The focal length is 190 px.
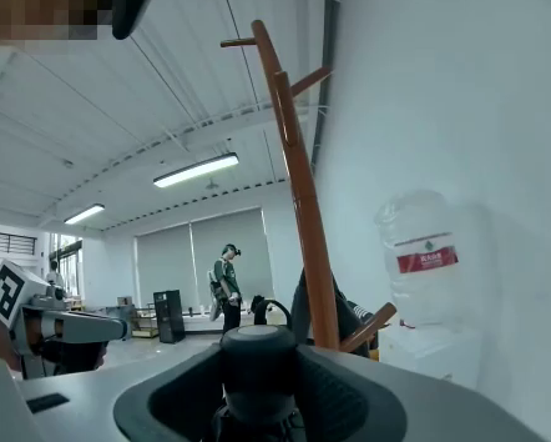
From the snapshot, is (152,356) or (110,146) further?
(152,356)

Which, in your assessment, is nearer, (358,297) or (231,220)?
(358,297)

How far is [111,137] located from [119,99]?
0.606m

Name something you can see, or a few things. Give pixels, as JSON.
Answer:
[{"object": "water bottle", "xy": [424, 260]}]

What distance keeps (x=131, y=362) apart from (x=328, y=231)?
380.4 cm

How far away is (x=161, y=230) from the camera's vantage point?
393.7 centimetres

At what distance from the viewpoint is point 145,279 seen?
3.681 metres

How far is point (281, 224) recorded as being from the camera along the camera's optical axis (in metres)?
3.775

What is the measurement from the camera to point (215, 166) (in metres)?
2.303

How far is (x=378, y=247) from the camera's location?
4.434 ft

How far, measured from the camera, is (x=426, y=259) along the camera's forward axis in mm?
496

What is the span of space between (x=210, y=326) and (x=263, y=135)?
3.662 metres

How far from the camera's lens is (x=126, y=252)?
374.8cm

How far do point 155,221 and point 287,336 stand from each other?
187.98 inches

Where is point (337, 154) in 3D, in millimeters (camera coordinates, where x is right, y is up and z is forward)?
(681, 746, 2045)

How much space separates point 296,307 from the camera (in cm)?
24.2

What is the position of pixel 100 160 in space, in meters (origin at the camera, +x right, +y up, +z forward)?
(-2.363, 0.944, 1.971)

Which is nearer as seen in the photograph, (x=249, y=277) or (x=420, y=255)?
(x=420, y=255)
